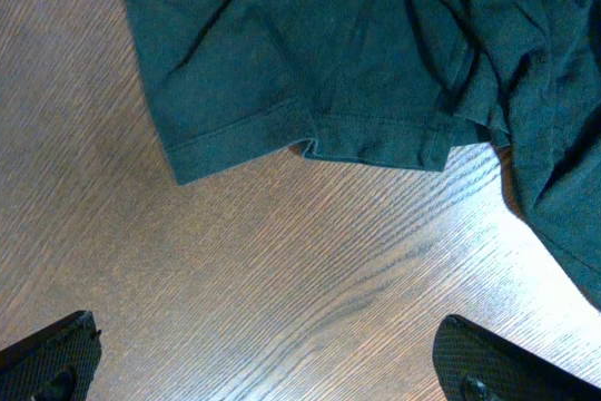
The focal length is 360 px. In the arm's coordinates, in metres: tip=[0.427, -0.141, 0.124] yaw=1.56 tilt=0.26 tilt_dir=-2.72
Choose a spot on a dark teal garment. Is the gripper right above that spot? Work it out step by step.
Dark teal garment: at (386, 81)
Spot straight below the gripper: (291, 216)
Error right in the image ≈ 0.051 m
Error up in the image ≈ 0.079 m
Image right, in the arm's axes = (cos(yaw), sin(yaw)) = (cos(1.56), sin(1.56)) = (0.011, 1.000)
Image up, in the arm's axes = (-sin(yaw), cos(yaw)) = (-1.000, 0.011)
Move = error right × image right + error up × image up = 0.051 × (0.011, 1.000) + 0.079 × (-1.000, 0.011) = (-0.078, 0.052) m
Goal = tip + move = (0.427, -0.141) + (-0.078, 0.052) = (0.349, -0.089) m
Distance to move = √((-0.078)² + 0.052²) = 0.094 m
Lined up (within 0.02 m)? 0.094 ≥ 0.02, so no
